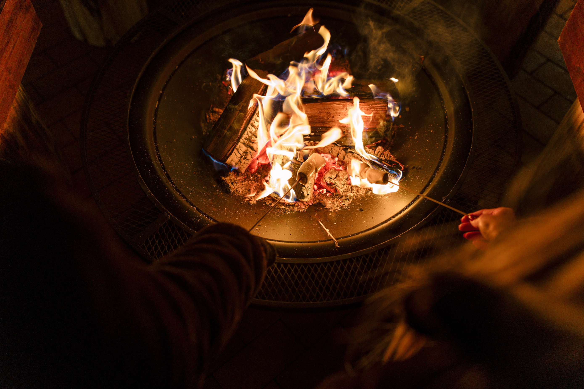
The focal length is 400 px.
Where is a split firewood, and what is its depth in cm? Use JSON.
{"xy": [246, 118], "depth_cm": 83.0}
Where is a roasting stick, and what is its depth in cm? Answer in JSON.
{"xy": [430, 199], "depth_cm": 71.1}
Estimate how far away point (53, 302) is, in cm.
38.7
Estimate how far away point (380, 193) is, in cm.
80.6
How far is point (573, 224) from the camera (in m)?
0.42
